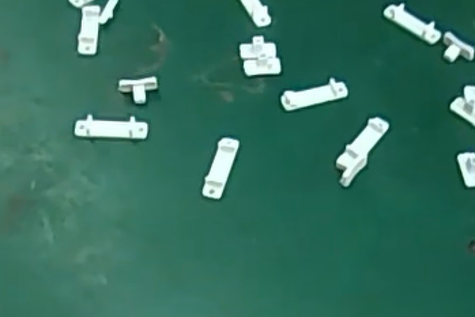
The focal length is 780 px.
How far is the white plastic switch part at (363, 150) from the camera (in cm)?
41.0
